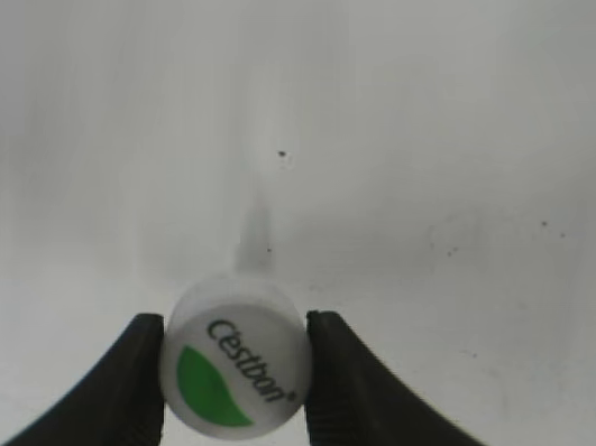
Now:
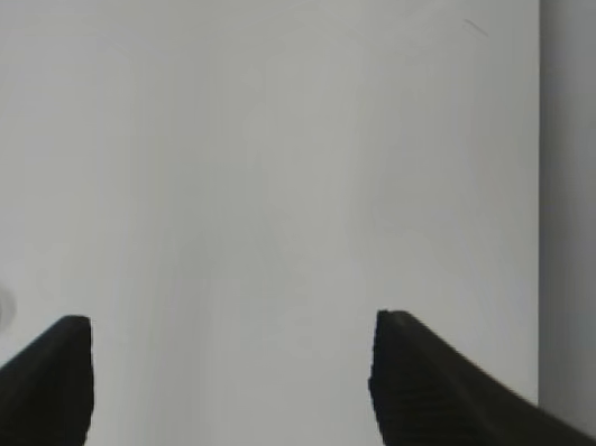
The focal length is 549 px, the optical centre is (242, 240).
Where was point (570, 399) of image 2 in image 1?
out of view
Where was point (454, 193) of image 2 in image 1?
out of view
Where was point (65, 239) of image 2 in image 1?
[453, 170]
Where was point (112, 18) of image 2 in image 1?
out of view
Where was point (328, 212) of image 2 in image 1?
out of view
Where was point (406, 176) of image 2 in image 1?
out of view
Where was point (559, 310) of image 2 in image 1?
out of view
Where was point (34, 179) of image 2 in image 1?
[391, 17]
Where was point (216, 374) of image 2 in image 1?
out of view
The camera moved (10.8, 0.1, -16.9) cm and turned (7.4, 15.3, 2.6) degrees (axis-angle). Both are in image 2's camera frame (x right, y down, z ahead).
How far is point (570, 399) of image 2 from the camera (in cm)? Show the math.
In image 1: out of view, so can't triangulate
Depth by eye ≈ 39.0 cm
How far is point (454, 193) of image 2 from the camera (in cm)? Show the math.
In image 1: out of view, so can't triangulate
Depth by eye ≈ 36.2 cm
